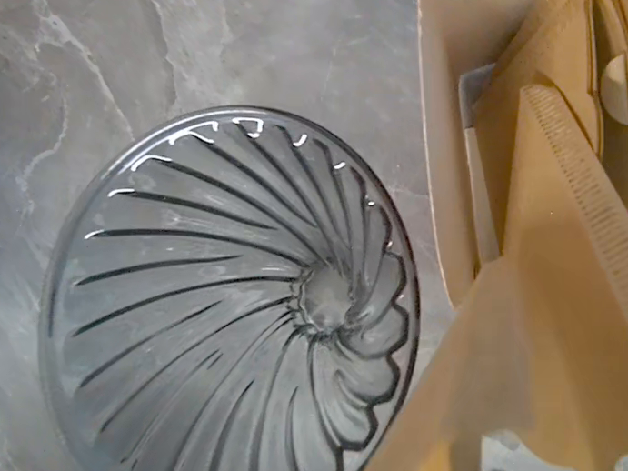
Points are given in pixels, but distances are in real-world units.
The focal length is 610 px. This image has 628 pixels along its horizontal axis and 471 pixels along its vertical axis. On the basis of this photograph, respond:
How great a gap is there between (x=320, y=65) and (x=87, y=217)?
0.112 metres

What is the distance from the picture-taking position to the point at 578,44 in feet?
0.468

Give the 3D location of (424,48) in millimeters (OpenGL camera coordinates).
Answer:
(26, 41, -139)

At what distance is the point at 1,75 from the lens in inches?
12.89

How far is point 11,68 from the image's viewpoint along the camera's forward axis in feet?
1.069

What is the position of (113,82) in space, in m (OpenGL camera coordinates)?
(-0.085, 0.067, -0.306)

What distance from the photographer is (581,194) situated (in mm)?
133

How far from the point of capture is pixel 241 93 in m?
0.283

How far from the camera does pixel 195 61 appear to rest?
0.291 meters

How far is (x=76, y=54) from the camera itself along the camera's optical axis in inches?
12.34

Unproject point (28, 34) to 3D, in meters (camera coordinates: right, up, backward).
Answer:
(-0.125, 0.090, -0.324)

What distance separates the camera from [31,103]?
32.1 cm

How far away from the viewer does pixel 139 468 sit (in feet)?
0.655
